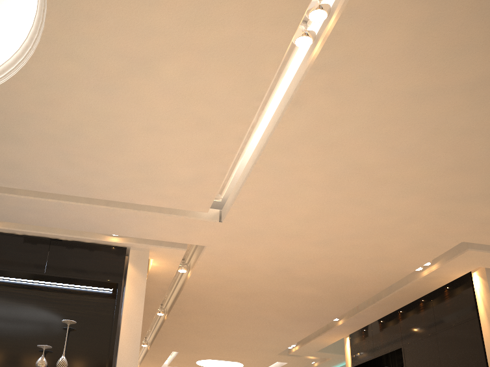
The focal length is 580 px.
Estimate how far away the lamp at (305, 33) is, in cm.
251.1
